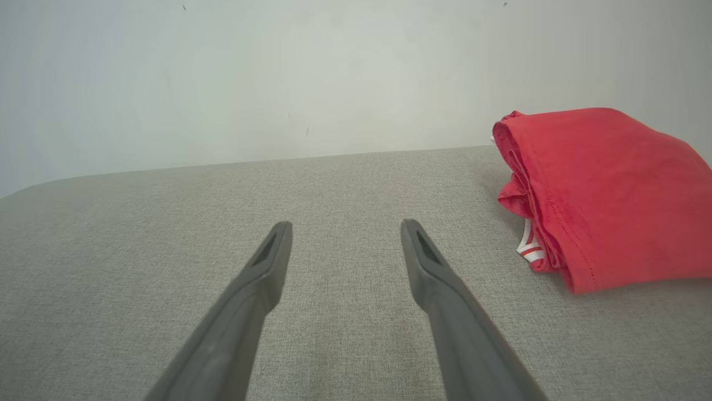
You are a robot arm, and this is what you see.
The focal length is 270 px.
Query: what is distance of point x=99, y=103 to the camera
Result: 22.1 inches
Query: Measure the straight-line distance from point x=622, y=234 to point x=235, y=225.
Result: 13.0 inches
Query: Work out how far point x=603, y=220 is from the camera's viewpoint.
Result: 7.7 inches
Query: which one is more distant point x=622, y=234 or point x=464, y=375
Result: point x=622, y=234
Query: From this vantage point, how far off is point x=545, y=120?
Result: 9.8 inches
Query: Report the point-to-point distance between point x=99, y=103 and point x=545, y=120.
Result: 31.9 inches
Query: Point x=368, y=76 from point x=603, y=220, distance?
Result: 18.6 inches
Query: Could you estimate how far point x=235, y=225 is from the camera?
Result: 11.2 inches
